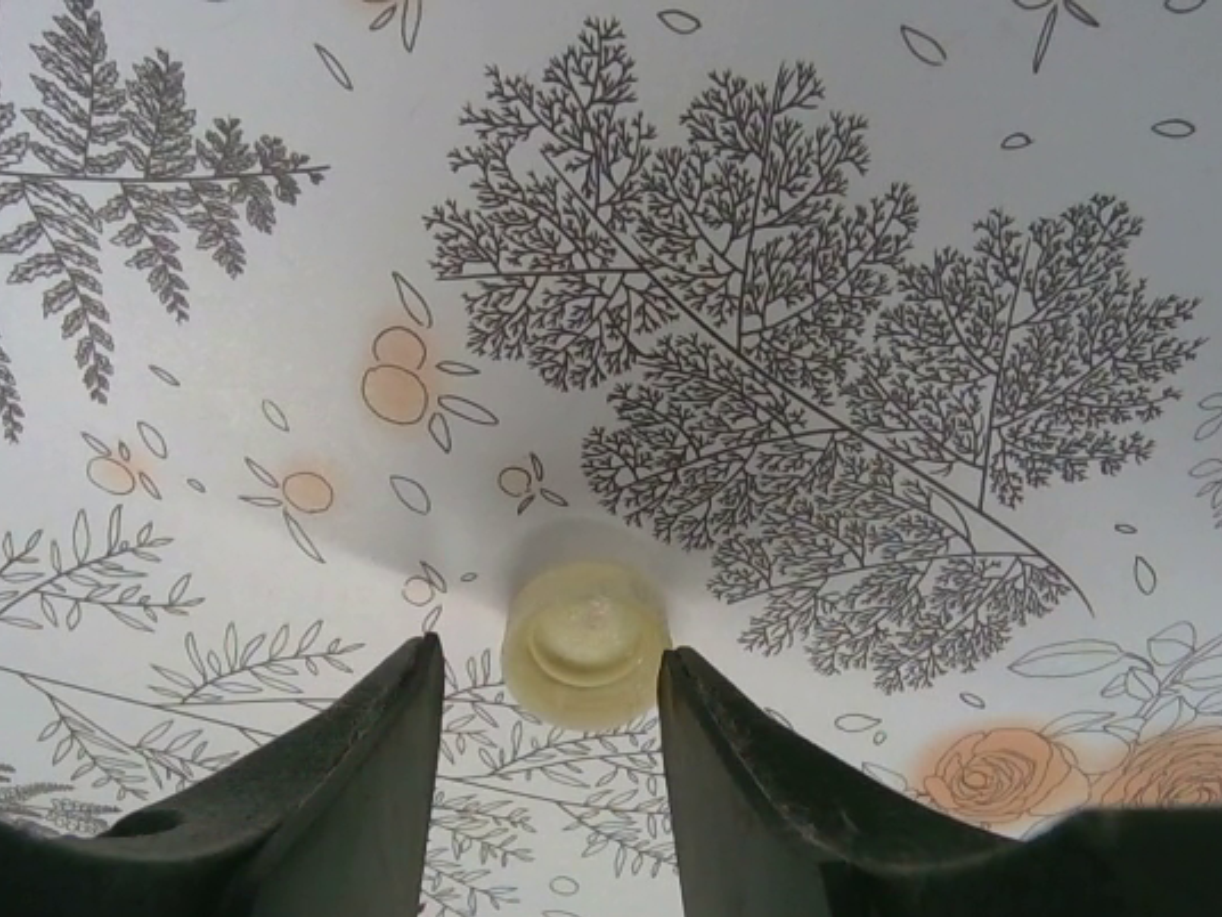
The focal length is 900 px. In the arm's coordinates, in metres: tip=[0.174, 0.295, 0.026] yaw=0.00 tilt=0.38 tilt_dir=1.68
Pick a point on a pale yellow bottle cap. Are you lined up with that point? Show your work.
Pale yellow bottle cap: pixel (587, 637)
Going straight down, the gripper lands at: (551, 621)
Offset right in the image ≈ 0.006 m
Offset up in the image ≈ -0.004 m
Image right, in the arm's axes = (cos(yaw), sin(yaw)) = (cos(0.00), sin(0.00)) = (1.000, 0.000)
Image up, in the arm's axes = (-sin(yaw), cos(yaw)) = (0.000, 1.000)
Move = offset right × image right + offset up × image up = 0.006 × (1.000, 0.000) + (-0.004) × (0.000, 1.000) = (0.006, -0.004) m
Target = tip + move = (0.174, 0.295) + (0.006, -0.004) = (0.180, 0.291) m
Distance to move = √(0.006² + (-0.004)²) = 0.007 m
Lined up (within 0.02 m)? 0.007 < 0.02, so yes
